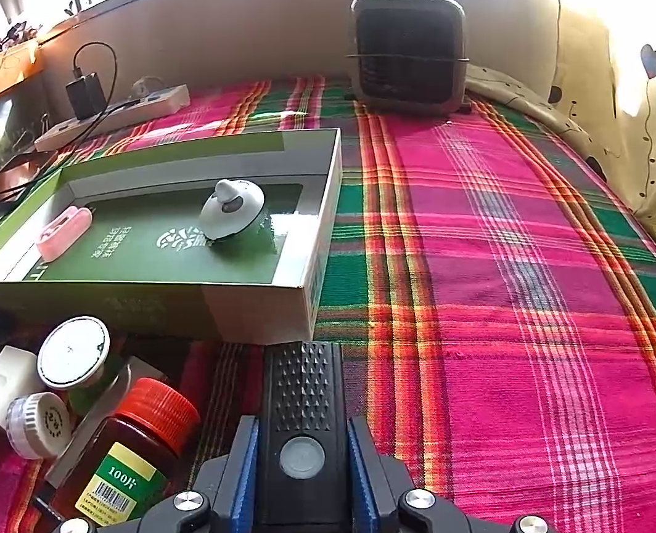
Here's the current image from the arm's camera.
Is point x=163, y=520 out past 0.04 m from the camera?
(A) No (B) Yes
(B) Yes
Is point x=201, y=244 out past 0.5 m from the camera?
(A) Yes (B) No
(B) No
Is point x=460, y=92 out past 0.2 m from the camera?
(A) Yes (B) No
(A) Yes
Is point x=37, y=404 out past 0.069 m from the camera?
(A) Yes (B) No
(A) Yes
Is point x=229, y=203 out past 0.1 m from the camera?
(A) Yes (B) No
(A) Yes
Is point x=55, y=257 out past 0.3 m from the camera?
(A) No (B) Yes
(A) No
